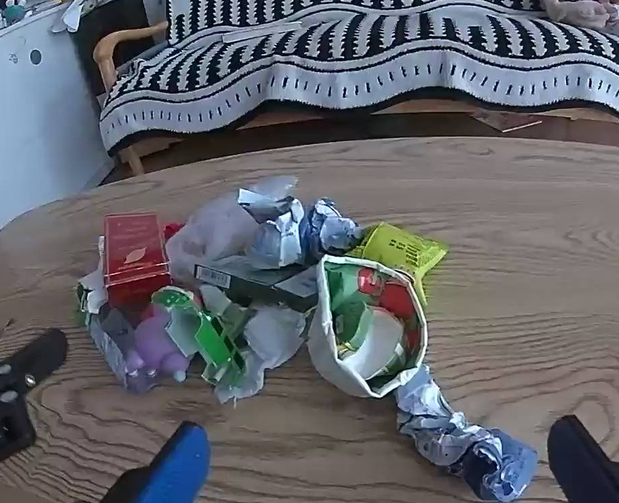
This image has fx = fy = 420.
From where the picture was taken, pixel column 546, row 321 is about 26.2 cm away.
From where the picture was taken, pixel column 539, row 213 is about 35.6 cm away.
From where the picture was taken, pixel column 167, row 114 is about 113.1 cm away.
